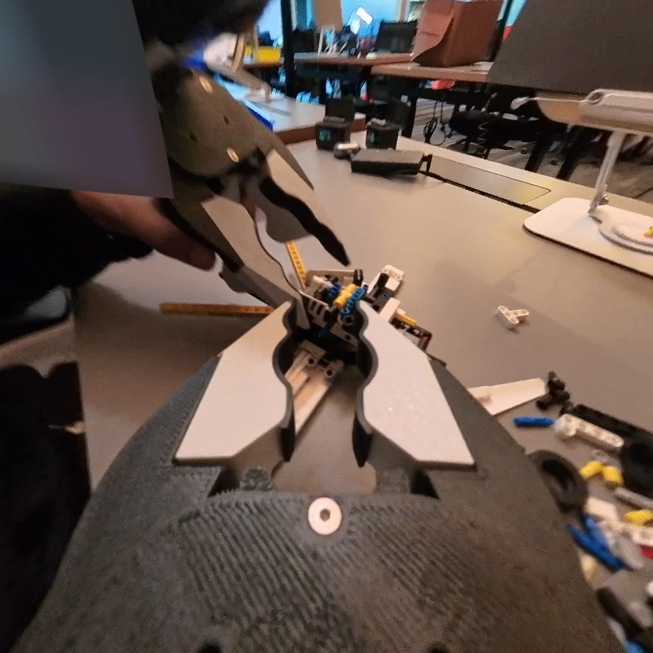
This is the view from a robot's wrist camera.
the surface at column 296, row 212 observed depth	21.6 centimetres
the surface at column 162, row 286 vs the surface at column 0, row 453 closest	the surface at column 0, row 453
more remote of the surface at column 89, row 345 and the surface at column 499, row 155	the surface at column 499, row 155
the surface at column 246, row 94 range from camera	109.3 centimetres
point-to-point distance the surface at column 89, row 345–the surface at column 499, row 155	376.6 centimetres
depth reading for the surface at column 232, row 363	9.1 centimetres
